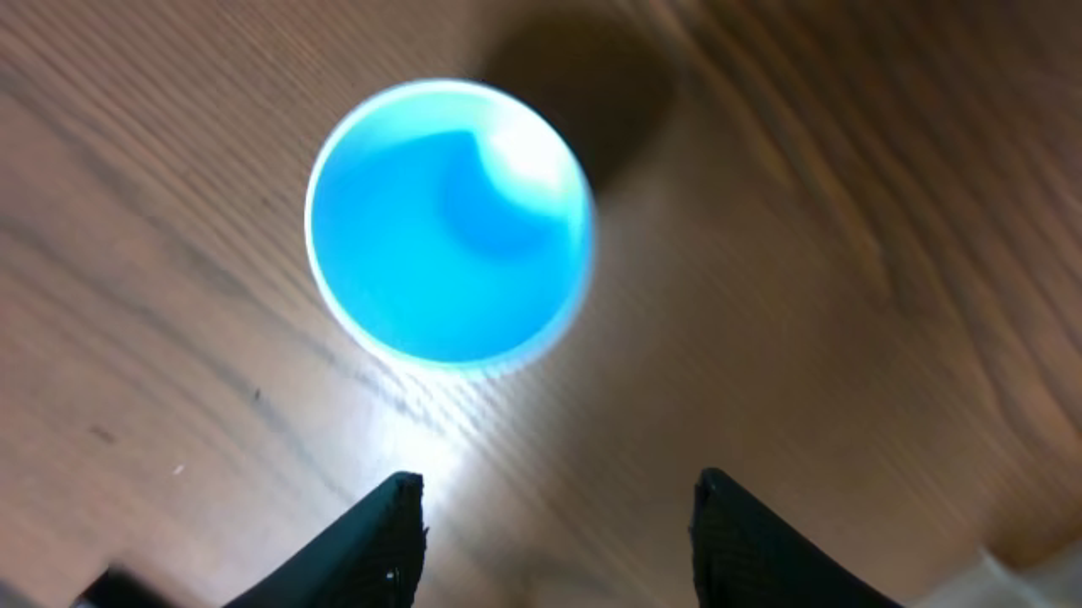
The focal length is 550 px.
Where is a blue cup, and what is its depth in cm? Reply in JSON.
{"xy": [448, 211], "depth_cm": 21.9}
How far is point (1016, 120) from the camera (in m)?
0.199
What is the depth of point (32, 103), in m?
0.227
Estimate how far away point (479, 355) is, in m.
0.152
